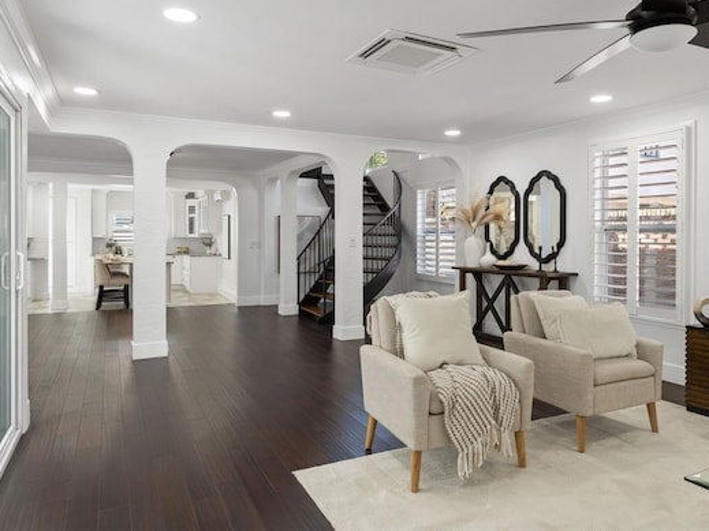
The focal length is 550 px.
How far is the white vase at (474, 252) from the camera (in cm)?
685.7
